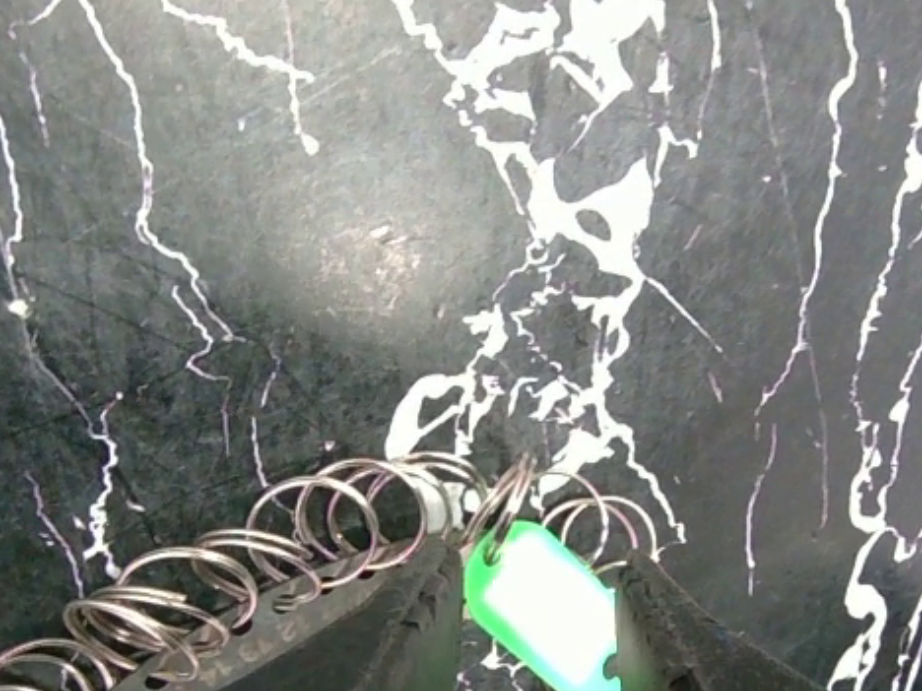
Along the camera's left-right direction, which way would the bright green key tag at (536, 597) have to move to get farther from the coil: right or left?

Right.

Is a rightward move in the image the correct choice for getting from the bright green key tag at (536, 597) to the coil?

No.

